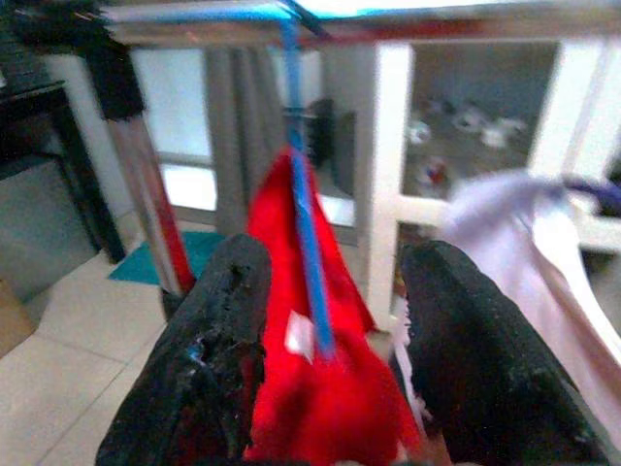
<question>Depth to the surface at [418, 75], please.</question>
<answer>76.3 centimeters</answer>
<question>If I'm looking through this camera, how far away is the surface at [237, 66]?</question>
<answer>107.9 centimeters</answer>
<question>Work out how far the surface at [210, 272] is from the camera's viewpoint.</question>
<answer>7.7 centimeters</answer>
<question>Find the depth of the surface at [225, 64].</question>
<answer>108.6 centimeters</answer>
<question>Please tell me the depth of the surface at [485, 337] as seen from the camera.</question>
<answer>6.5 centimeters</answer>
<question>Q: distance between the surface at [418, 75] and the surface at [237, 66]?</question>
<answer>53.7 centimeters</answer>
